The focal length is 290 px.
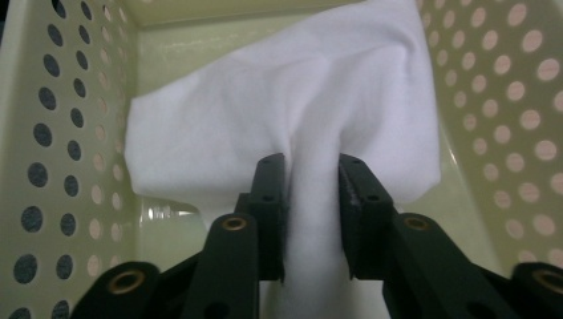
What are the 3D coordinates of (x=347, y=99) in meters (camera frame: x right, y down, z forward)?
(0.027, -0.025, 0.119)

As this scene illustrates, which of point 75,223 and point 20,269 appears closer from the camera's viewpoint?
point 20,269

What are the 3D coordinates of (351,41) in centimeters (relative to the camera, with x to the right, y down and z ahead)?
(3.5, -6.0, 14.5)

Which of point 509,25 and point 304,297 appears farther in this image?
point 509,25

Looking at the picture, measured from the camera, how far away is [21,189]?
0.090 metres

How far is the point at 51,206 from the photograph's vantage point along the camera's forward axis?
0.100 metres

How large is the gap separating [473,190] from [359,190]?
125mm

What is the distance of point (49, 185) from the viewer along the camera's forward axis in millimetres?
101

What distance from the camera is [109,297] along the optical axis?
53mm

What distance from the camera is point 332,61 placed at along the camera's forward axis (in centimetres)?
14.3

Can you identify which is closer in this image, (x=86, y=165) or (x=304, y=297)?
(x=304, y=297)

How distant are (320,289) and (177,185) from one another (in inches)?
3.21

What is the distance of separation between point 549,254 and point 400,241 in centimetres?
11.4

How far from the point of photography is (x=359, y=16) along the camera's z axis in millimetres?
146

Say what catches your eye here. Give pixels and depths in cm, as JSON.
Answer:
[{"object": "perforated basket", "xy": [60, 133], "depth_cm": 11.0}]

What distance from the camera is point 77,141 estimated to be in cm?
11.9

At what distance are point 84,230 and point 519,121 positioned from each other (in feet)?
0.646

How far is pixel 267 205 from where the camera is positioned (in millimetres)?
74
